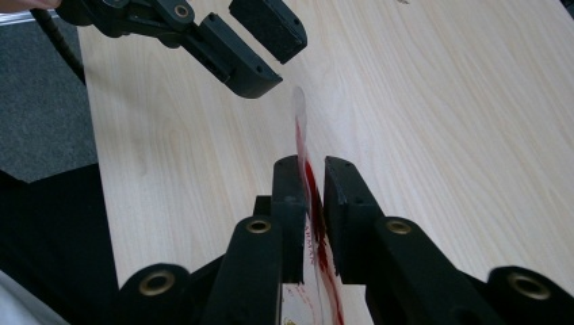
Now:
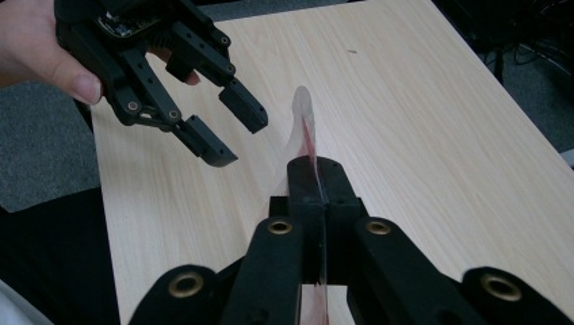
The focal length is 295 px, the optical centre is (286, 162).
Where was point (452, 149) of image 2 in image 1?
[523, 131]
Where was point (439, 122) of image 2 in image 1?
[508, 96]
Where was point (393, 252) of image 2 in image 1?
on the gripper
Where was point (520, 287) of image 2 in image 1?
on the gripper
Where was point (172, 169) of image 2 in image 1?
[182, 149]
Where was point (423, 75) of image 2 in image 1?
[491, 33]
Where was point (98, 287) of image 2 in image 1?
[105, 275]
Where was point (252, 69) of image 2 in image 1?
hidden
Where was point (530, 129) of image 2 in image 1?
out of view
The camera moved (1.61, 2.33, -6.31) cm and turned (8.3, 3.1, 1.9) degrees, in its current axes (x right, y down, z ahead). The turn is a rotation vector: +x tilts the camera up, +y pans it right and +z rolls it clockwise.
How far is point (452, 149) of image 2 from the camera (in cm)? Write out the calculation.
In image 1: (523, 131)
Lens distortion: small
Corrected for the turn = (523, 131) rotated by (-8.3, -3.1, -1.9) degrees = (496, 167)
Parallax in x = 496 − 452 = 44 px
Pixels from centre = 496 − 286 = 210 px
Depth = (focal length × move right − pixels from centre × move ahead) ÷ parallax = (295 × 1.61 − 210 × (-6.31)) ÷ 44 = (474.95 − (-1325.1)) ÷ 44 = 1800.05 ÷ 44 = 40.9 cm
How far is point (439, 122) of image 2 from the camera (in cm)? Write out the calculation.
In image 1: (508, 96)
Lens distortion: small
Corrected for the turn = (508, 96) rotated by (-8.3, -3.1, -1.9) degrees = (478, 135)
Parallax in x = 478 − 439 = 39 px
Pixels from centre = 478 − 286 = 192 px
Depth = (focal length × move right − pixels from centre × move ahead) ÷ parallax = (295 × 1.61 − 192 × (-6.31)) ÷ 39 = (474.95 − (-1211.52)) ÷ 39 = 1686.47 ÷ 39 = 43.2 cm
